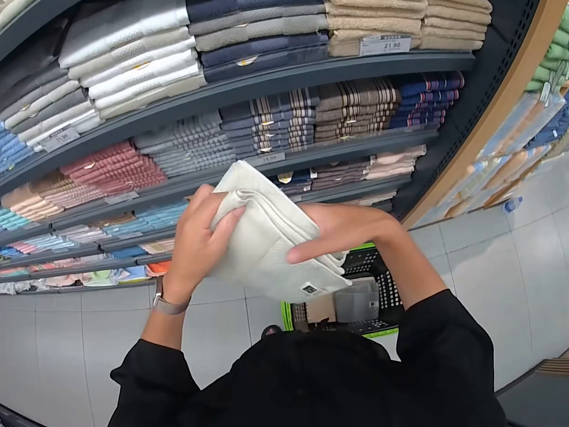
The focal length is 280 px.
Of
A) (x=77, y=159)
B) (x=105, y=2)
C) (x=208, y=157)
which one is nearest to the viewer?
(x=105, y=2)

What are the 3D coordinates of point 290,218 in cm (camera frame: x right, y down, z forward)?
(0.8, 0.6, 34.2)

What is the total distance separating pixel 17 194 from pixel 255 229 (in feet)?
2.513

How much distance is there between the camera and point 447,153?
27.75 inches

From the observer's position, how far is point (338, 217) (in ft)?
1.091

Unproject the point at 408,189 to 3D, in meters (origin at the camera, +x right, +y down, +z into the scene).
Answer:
(0.484, -0.089, 1.021)

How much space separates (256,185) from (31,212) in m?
0.823

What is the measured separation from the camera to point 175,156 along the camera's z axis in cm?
60.4

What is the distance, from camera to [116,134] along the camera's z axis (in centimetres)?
46.1

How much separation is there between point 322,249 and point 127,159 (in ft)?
1.509

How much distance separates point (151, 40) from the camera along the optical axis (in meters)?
0.315

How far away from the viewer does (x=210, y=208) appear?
32.9 centimetres

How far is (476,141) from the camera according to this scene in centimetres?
60.9

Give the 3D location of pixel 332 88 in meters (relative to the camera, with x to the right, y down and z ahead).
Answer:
(0.098, -0.240, 0.508)

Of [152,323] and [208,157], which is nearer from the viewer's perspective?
[152,323]

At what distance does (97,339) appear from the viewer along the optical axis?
1498 mm

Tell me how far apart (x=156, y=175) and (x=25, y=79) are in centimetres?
41.1

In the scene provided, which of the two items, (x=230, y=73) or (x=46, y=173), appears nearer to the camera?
(x=230, y=73)

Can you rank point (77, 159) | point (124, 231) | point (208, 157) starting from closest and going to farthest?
1. point (77, 159)
2. point (208, 157)
3. point (124, 231)

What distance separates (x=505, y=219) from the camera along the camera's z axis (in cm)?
159.2

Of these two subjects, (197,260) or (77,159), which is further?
(77,159)

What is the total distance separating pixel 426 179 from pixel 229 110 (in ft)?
2.296

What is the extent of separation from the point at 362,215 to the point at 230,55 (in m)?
0.308
